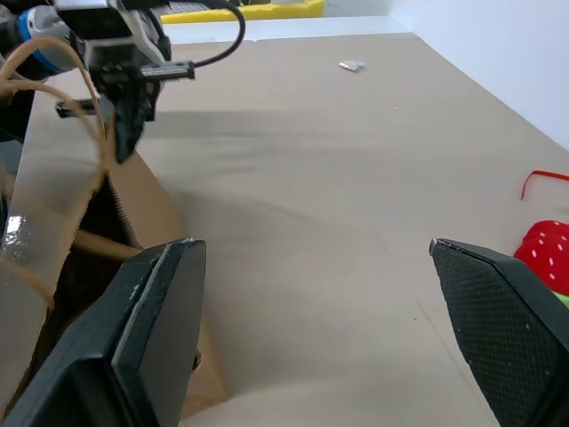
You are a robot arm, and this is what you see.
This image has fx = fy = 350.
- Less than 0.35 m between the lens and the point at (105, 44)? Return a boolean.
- true
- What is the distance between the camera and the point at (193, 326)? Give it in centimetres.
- Looks like 8.3 cm.
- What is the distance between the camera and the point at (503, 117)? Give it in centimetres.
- About 58.5 cm.
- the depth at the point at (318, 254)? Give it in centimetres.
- Around 33.9 cm.
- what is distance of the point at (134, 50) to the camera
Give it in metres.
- About 0.274 m.
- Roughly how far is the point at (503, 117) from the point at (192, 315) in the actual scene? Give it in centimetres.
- It's about 66.7 cm.
